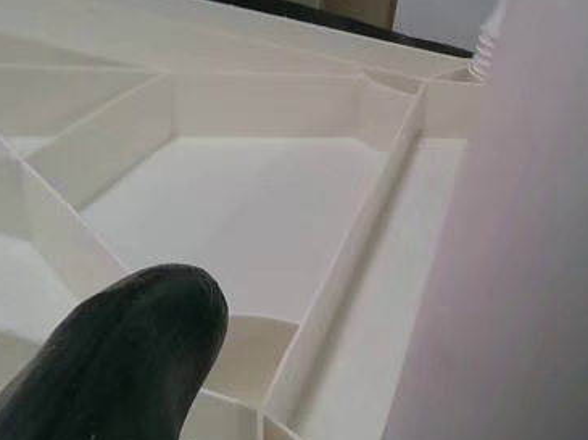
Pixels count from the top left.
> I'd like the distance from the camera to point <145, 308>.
In this image, the depth of point <145, 308> is roughly 3.2 inches.
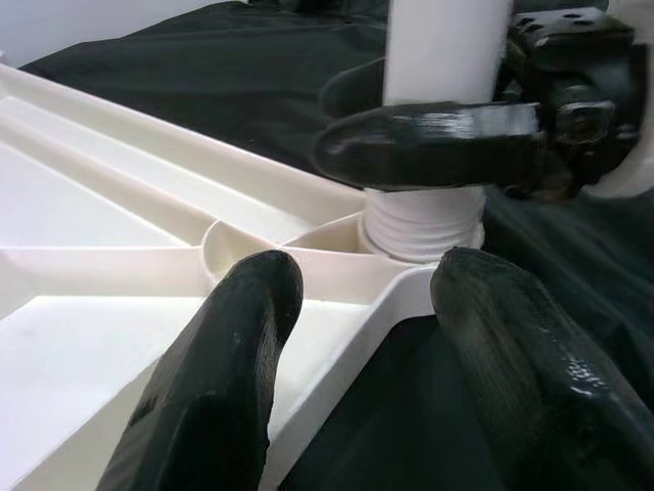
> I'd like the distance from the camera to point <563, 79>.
In this image, the depth of point <563, 79> is roughly 4.4 inches.
